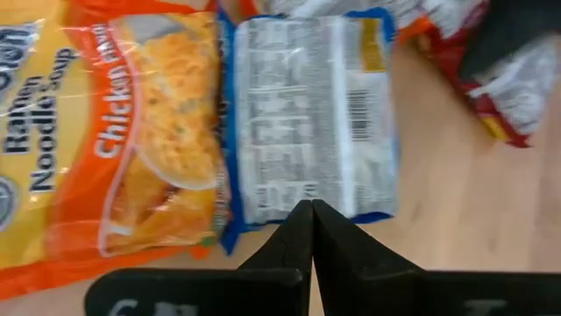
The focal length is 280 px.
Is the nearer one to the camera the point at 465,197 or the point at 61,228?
the point at 61,228

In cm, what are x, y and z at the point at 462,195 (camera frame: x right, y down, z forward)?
(15.9, 3.0, 25.0)

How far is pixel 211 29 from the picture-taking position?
148 millimetres

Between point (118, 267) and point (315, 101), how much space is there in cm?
12.9

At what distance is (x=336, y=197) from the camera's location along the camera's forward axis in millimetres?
154

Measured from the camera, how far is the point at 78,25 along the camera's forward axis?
131 millimetres

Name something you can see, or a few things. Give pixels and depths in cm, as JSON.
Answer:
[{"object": "orange packet", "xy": [124, 132], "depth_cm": 12.0}, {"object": "blue-and-white packet", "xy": [307, 115], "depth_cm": 15.4}]

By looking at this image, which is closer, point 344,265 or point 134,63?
point 344,265

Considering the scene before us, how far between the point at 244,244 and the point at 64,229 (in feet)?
0.286

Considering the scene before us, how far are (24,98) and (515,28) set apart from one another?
24.4cm

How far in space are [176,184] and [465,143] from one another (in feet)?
0.866

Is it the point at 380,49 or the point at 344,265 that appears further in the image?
the point at 380,49

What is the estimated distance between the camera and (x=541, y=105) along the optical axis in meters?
0.259

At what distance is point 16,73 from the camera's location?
123 millimetres

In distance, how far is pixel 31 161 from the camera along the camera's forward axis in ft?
0.373

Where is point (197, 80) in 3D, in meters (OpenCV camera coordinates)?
(-0.041, -0.038, 0.134)

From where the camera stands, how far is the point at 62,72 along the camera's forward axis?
12.3cm

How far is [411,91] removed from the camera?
0.831 ft
